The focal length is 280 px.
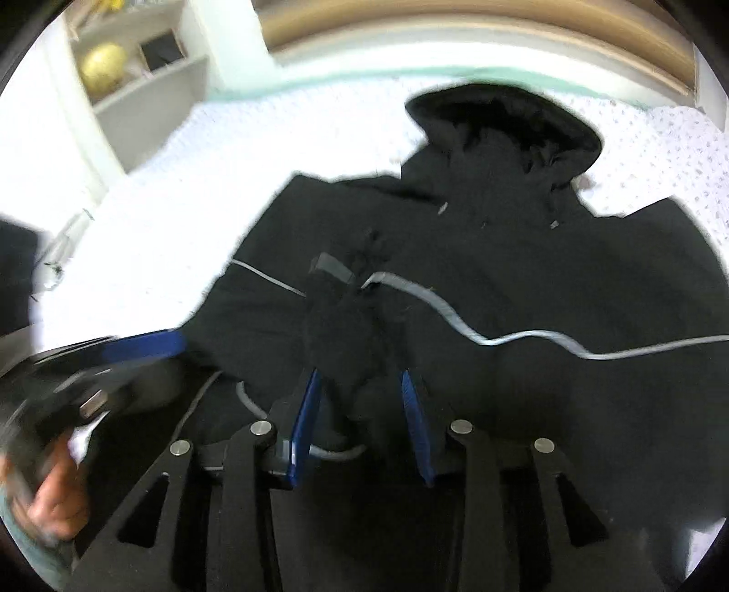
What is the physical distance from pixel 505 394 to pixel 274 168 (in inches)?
19.06

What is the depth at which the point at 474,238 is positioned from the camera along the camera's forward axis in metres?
0.214

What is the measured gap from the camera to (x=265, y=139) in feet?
1.764

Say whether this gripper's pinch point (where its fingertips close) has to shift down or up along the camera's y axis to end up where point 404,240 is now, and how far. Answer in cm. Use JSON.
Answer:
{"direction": "up", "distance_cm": 8.9}

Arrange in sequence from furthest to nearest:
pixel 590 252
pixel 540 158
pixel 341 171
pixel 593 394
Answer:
pixel 341 171
pixel 540 158
pixel 590 252
pixel 593 394

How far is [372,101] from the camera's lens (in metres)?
0.523

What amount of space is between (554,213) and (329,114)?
1.758 ft

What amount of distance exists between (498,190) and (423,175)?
0.079 metres

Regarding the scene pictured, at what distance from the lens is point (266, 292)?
20.1cm

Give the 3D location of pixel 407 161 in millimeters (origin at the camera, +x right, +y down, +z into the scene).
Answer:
(45, -158, 278)

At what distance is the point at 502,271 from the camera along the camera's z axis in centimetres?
19.0

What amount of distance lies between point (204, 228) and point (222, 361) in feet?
1.044

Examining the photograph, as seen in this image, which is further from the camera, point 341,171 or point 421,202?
point 341,171

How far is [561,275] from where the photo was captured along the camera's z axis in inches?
6.99

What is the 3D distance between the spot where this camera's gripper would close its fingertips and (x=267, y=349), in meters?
0.081

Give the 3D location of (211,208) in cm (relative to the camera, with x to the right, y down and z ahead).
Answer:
(-27.4, -17.2, 42.0)

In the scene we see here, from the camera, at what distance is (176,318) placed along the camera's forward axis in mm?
287

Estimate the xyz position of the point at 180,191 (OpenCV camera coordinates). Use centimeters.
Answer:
(-44.3, -27.1, 52.1)

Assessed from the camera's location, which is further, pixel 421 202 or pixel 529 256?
pixel 421 202

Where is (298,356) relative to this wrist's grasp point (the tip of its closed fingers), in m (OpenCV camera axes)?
(-0.045, -0.004, 0.045)

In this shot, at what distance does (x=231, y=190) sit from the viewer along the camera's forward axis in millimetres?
435

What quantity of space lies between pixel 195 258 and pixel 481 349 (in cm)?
38.0

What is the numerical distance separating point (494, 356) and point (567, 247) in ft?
0.411

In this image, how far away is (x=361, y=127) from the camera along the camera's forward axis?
0.459 metres

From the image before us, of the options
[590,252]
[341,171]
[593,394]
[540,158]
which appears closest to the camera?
[593,394]

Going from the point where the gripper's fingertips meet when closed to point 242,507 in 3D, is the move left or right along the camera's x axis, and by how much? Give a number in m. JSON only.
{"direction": "left", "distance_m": 0.028}
